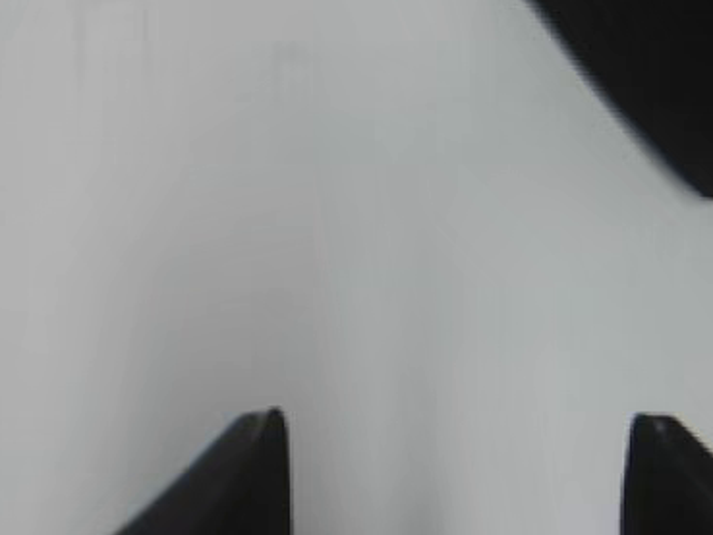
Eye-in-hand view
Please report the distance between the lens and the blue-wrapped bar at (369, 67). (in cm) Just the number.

not visible

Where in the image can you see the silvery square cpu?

not in frame

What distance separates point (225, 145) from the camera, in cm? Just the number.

37.5

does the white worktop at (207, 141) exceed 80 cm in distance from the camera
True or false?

false

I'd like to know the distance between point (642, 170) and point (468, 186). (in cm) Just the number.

6.7

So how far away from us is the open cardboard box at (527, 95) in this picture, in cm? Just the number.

open cardboard box not visible

